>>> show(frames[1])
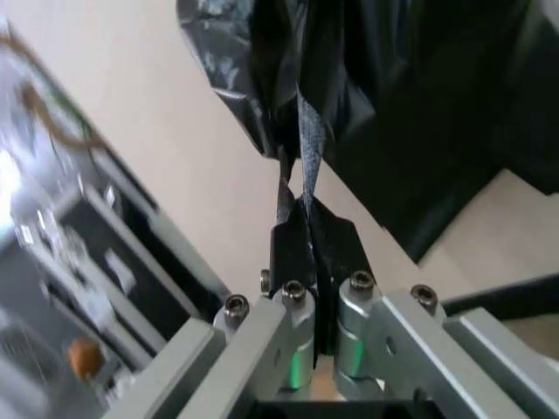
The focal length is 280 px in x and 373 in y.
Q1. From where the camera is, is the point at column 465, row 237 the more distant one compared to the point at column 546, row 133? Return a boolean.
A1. true

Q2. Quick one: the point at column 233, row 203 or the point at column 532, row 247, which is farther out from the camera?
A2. point at column 233, row 203

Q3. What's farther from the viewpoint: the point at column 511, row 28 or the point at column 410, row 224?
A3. point at column 410, row 224

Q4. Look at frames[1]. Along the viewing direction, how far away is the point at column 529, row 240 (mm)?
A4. 356

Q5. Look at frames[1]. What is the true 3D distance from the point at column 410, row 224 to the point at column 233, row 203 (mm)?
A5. 347

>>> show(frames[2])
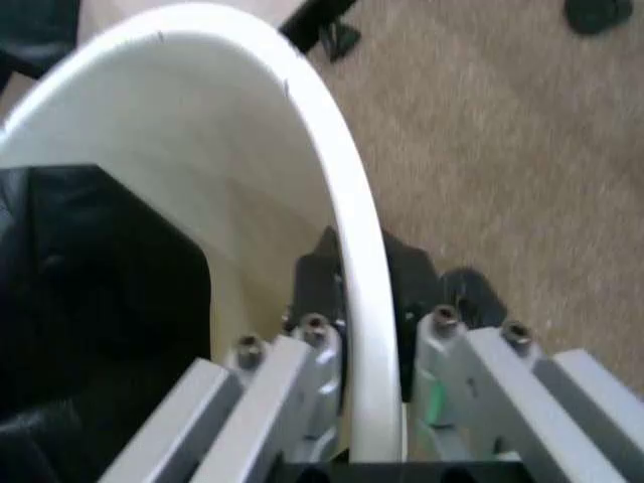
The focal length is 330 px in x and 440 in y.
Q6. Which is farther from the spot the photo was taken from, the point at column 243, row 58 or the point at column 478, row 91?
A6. point at column 478, row 91

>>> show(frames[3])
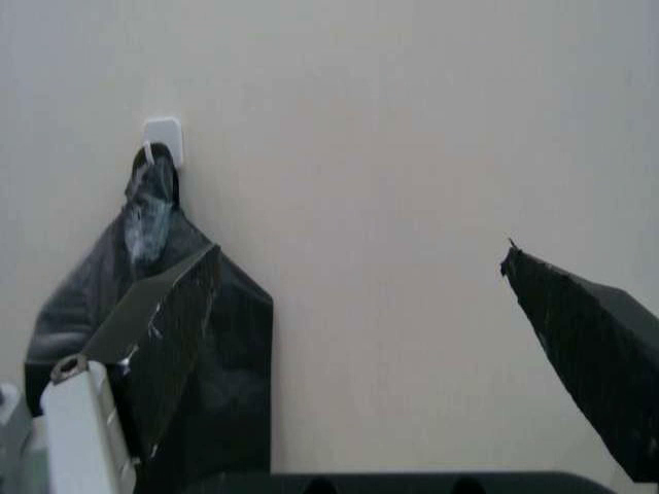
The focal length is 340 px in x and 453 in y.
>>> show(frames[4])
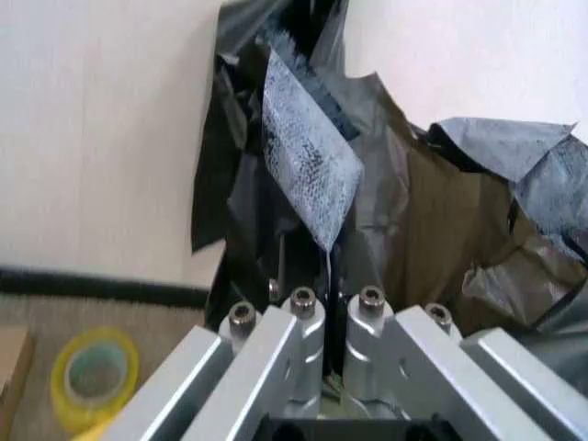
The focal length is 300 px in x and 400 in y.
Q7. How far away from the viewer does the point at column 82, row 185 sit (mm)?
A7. 444

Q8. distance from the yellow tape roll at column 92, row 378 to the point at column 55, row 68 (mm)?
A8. 362

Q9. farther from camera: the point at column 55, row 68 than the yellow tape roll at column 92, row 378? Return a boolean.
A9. false

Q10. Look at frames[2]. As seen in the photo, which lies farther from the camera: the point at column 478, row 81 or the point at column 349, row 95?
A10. point at column 349, row 95

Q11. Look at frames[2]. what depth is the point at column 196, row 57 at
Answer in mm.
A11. 145

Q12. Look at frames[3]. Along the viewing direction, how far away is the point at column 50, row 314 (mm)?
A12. 370

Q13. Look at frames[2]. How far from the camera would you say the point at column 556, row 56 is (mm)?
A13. 341

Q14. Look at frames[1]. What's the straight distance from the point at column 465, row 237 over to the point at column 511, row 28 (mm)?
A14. 219

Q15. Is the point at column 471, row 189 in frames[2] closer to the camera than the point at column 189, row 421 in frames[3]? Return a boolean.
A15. true

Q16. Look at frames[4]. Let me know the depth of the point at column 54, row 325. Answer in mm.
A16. 517

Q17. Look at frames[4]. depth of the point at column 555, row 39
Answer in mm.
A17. 504

